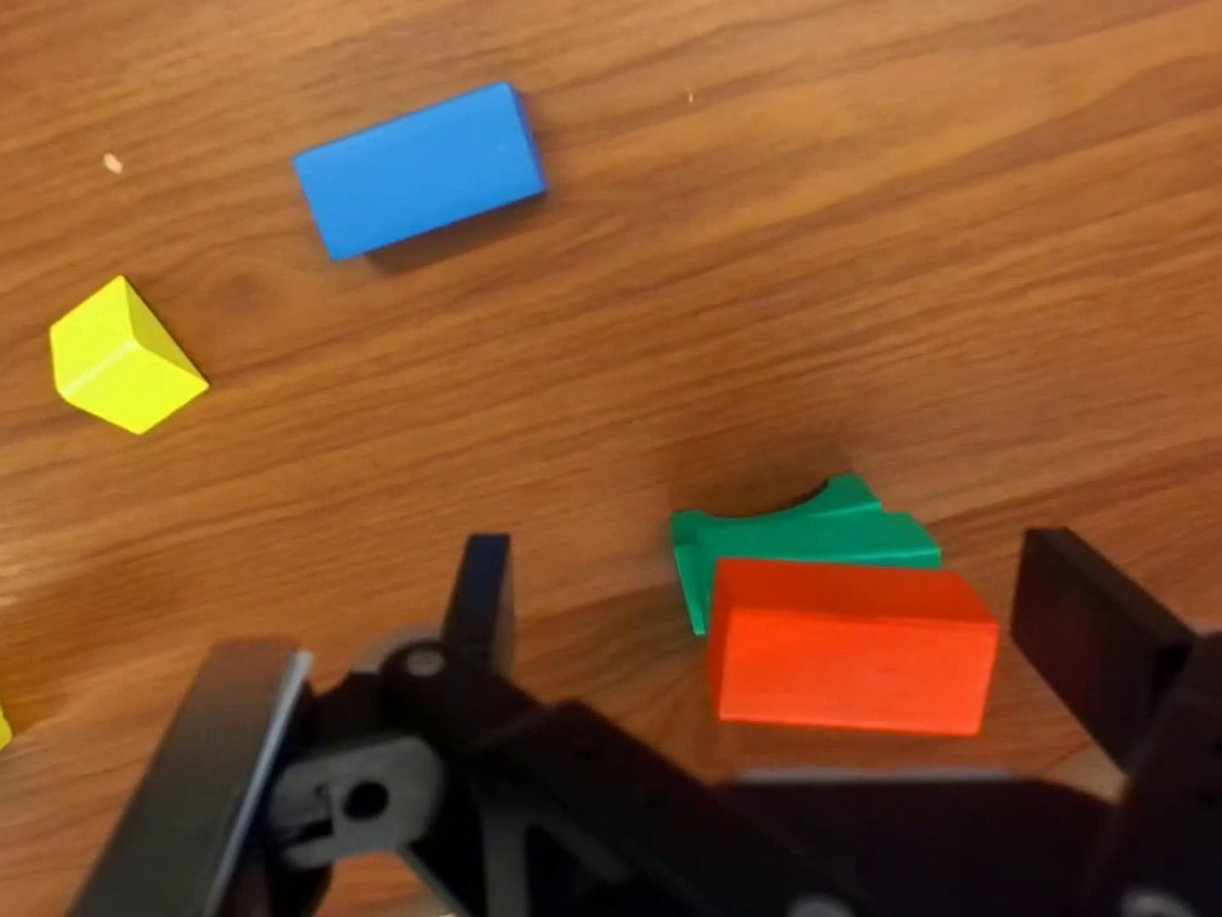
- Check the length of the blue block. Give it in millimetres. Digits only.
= 62
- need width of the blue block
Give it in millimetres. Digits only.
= 29
